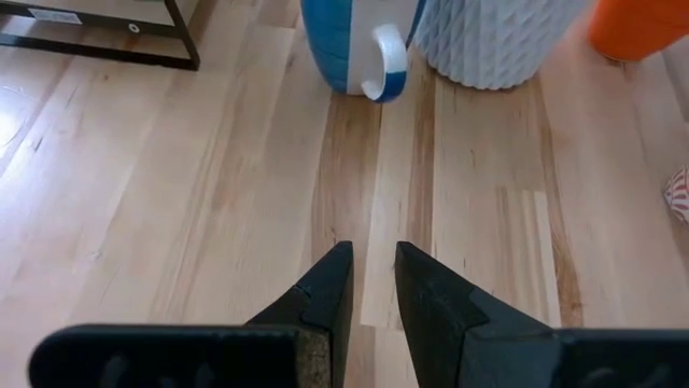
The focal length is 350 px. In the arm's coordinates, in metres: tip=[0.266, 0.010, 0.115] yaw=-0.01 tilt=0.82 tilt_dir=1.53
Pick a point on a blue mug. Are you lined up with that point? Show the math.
Blue mug: pixel (360, 30)
Where the gripper would land if lowered vertically: (356, 316)
Error right in the image: about -0.002 m
Error up in the image: about 0.154 m
Image right, in the arm's axes = (cos(yaw), sin(yaw)) = (cos(-0.01), sin(-0.01)) = (1.000, -0.010)
Image up, in the arm's axes = (-sin(yaw), cos(yaw)) = (0.010, 1.000)
Move = error right * image right + error up * image up = -0.002 * (1.000, -0.010) + 0.154 * (0.010, 1.000) = (0.000, 0.154) m
New position = tip + move = (0.266, 0.010) + (0.000, 0.154) = (0.266, 0.164) m
Distance to move = sqrt(0.000^2 + 0.154^2) = 0.154 m
Lined up (within 0.02 m)? 0.154 >= 0.02, so no
